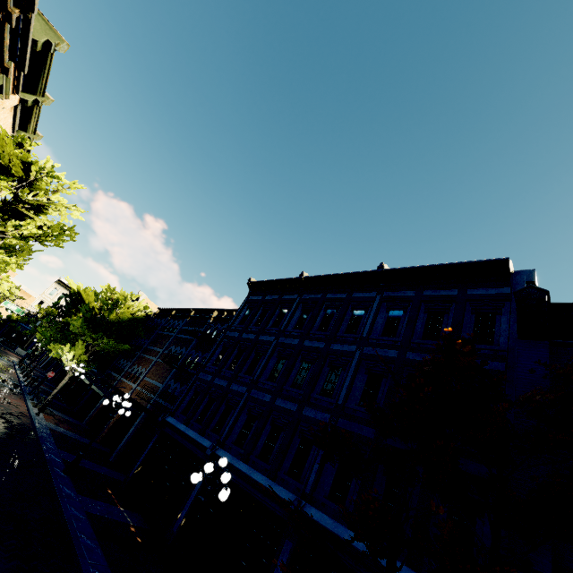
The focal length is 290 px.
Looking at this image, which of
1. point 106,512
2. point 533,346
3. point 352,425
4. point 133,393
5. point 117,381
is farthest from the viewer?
point 117,381

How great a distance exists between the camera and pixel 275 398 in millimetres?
12570

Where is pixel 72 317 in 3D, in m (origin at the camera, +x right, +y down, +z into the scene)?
(-20.80, 3.00, 27.80)

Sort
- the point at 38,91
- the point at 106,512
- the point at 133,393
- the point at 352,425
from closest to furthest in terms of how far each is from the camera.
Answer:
the point at 352,425 → the point at 106,512 → the point at 38,91 → the point at 133,393

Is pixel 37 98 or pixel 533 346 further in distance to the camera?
pixel 37 98

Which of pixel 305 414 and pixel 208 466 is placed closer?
pixel 208 466

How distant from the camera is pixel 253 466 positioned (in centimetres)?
1114

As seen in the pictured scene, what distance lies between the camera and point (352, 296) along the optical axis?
14.2 m

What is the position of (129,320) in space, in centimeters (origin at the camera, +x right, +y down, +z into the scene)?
(-1306, 279, 2381)

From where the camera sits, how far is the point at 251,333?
56.1 ft

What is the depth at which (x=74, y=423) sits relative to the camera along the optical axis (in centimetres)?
2217

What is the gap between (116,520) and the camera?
432 inches

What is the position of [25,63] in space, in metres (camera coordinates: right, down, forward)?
(-10.34, -8.85, 11.35)

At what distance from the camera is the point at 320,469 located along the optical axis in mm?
9461

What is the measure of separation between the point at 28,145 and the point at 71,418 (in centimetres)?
1985

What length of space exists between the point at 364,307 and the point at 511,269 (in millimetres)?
5671

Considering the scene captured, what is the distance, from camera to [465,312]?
34.6 ft

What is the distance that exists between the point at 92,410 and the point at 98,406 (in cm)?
58

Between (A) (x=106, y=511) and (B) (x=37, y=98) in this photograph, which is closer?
(A) (x=106, y=511)

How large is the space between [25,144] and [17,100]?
300 cm

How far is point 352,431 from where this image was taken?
9.77 metres

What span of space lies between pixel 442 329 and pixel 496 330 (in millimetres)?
1608

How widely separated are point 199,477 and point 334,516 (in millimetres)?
4184
